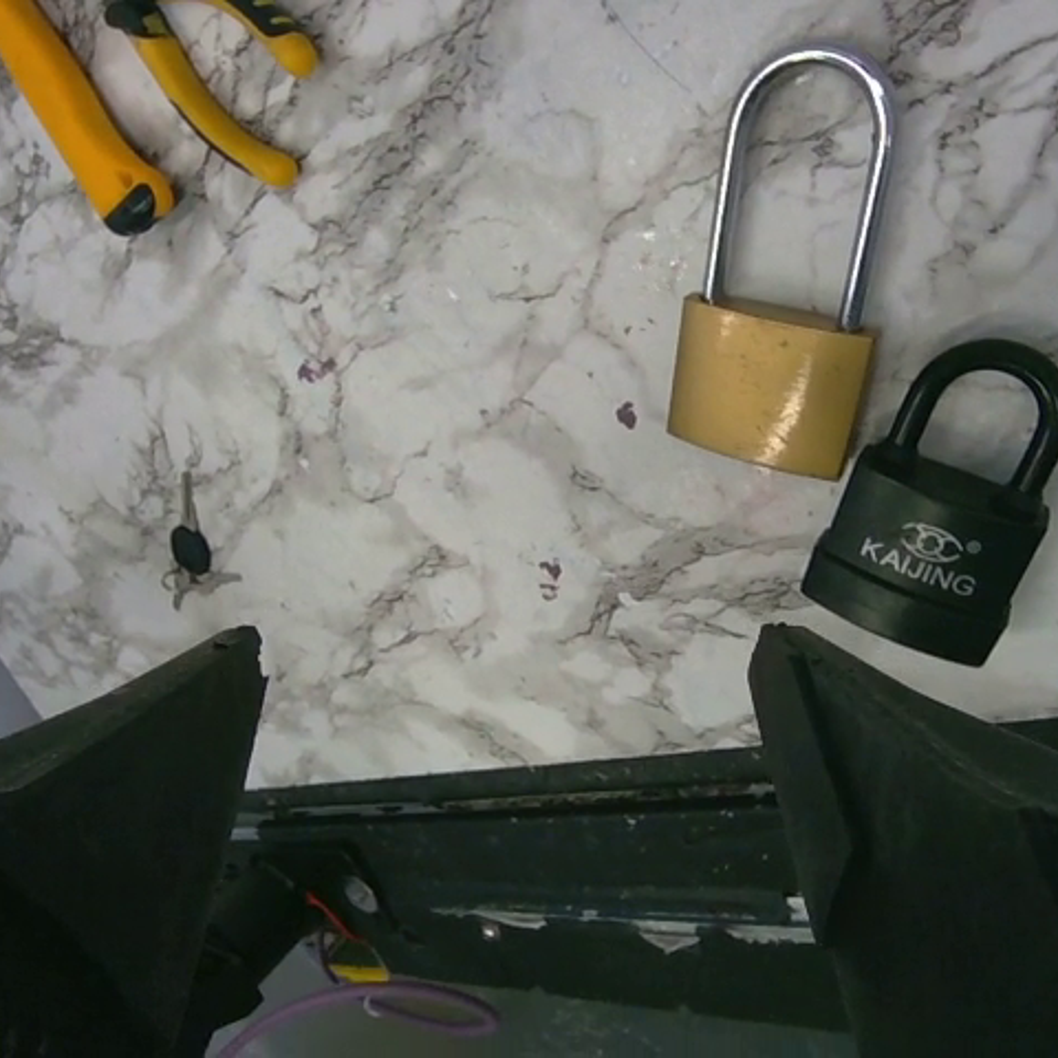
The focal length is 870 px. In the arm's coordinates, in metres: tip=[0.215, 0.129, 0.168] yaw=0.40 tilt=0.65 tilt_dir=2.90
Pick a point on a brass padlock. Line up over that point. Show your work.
Brass padlock: pixel (768, 380)
Spot straight below the gripper: (775, 406)
Error right in the picture: about -0.003 m
Error up in the picture: about 0.008 m
Picture right, in the arm's axes = (cos(yaw), sin(yaw)) = (cos(0.40), sin(0.40)) = (0.921, 0.389)
Picture up, in the arm's axes = (-sin(yaw), cos(yaw)) = (-0.389, 0.921)
Move = error right * picture right + error up * picture up = -0.003 * (0.921, 0.389) + 0.008 * (-0.389, 0.921) = (-0.006, 0.006) m
New position = tip + move = (0.215, 0.129) + (-0.006, 0.006) = (0.209, 0.135) m
Distance to move = sqrt((-0.006)^2 + 0.006^2) = 0.008 m
Already lined up (within 0.02 m)? 0.008 < 0.02, so yes
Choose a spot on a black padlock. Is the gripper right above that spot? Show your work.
Black padlock: pixel (924, 552)
Spot straight below the gripper: (775, 406)
Error right in the picture: about 0.049 m
Error up in the picture: about -0.031 m
Picture right, in the arm's axes = (cos(yaw), sin(yaw)) = (cos(0.40), sin(0.40)) = (0.921, 0.389)
Picture up, in the arm's axes = (-sin(yaw), cos(yaw)) = (-0.389, 0.921)
Move = error right * picture right + error up * picture up = 0.049 * (0.921, 0.389) + (-0.031) * (-0.389, 0.921) = (0.057, -0.009) m
New position = tip + move = (0.215, 0.129) + (0.057, -0.009) = (0.272, 0.120) m
Distance to move = sqrt(0.057^2 + (-0.009)^2) = 0.058 m
Lined up (within 0.02 m)? 0.058 >= 0.02, so no
